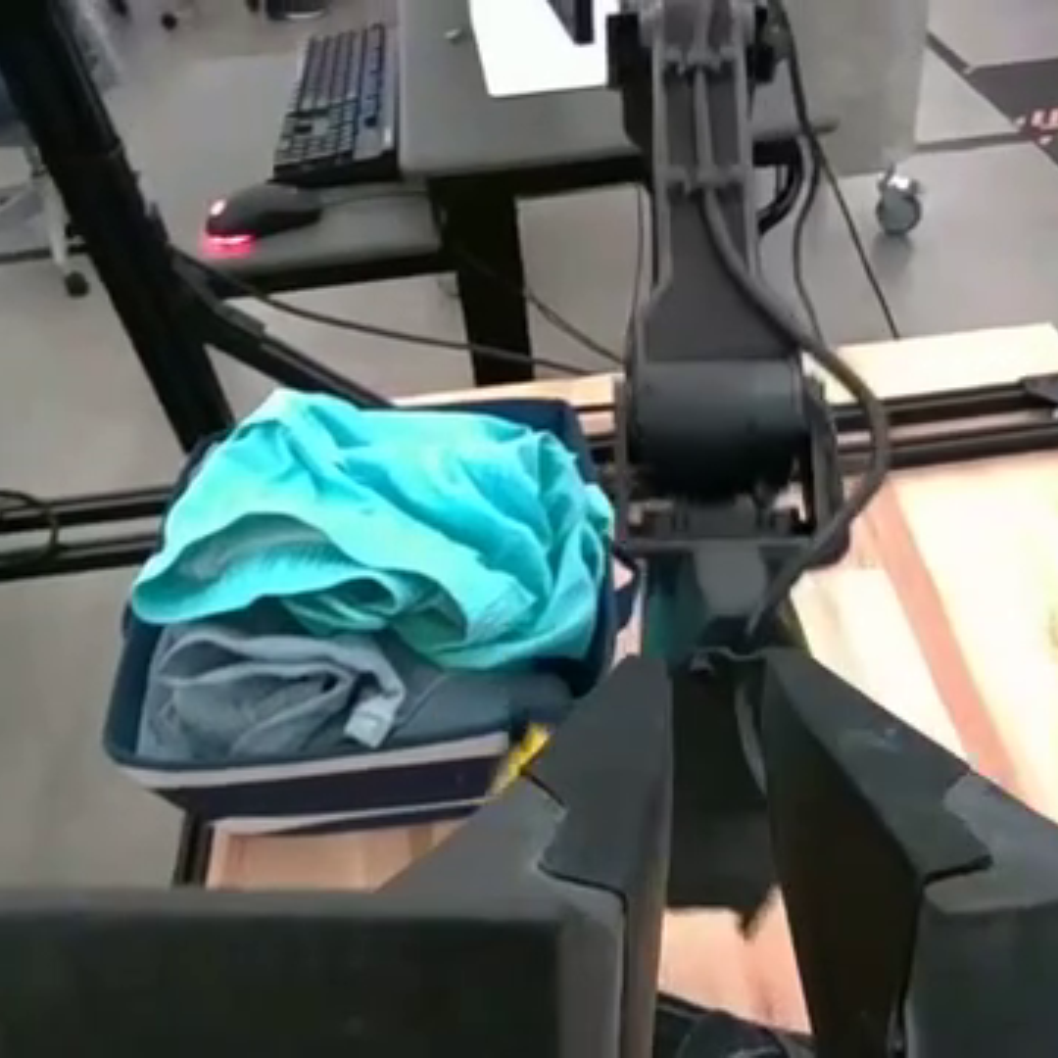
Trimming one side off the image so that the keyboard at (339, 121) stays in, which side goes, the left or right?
Right
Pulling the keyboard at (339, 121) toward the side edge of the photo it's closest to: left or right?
Left
